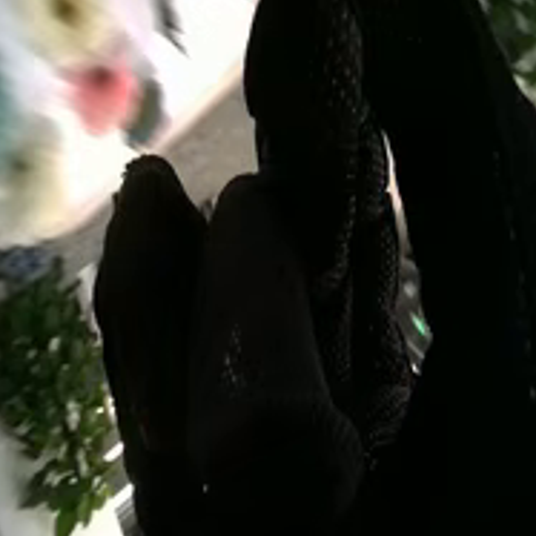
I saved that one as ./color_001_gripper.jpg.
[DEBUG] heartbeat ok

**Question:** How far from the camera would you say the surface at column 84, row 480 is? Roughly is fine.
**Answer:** 2.4 meters.

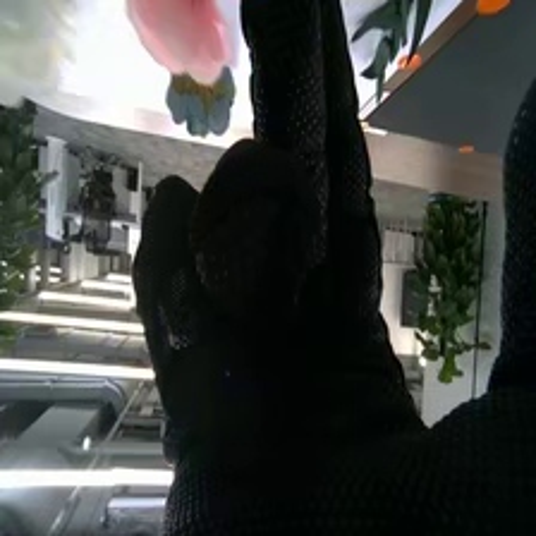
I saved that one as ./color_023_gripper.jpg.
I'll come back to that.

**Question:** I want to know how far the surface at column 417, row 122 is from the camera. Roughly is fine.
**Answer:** 0.2 meters.

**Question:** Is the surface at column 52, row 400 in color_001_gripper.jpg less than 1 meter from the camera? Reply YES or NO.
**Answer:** NO.

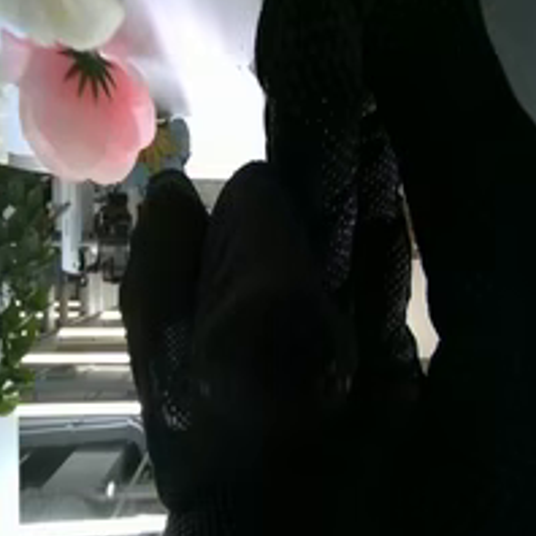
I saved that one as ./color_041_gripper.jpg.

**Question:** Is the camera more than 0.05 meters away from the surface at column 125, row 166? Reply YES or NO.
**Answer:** YES.

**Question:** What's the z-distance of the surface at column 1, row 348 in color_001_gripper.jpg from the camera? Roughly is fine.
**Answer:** 2.2 meters.

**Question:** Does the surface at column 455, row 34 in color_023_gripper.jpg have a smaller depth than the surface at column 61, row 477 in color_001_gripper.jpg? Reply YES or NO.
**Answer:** YES.

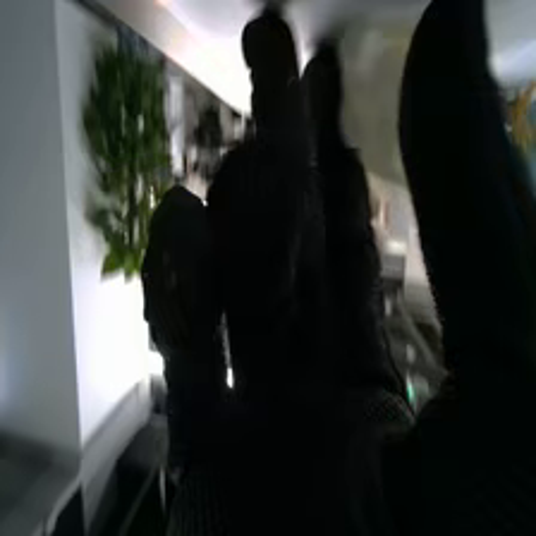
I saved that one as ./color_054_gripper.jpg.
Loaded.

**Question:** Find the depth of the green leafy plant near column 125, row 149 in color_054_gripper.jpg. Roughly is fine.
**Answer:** 2.2 meters.

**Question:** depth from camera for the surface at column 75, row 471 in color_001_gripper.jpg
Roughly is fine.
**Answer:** 2.4 meters.

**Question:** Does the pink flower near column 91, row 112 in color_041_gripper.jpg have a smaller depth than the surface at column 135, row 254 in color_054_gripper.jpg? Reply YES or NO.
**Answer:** YES.

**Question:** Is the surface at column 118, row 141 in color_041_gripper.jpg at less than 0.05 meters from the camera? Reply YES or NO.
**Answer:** NO.

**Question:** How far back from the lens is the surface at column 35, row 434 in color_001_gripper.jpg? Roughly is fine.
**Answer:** 2.2 meters.

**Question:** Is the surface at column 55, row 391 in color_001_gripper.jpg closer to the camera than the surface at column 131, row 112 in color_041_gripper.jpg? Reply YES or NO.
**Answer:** NO.

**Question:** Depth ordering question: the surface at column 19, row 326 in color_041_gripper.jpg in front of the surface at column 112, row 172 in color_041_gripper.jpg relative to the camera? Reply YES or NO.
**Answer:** NO.

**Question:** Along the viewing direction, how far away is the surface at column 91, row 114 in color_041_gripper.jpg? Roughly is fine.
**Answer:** 0.1 meters.

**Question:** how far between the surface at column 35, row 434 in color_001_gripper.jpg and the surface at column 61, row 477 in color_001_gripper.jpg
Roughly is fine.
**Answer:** 0.3 meters.

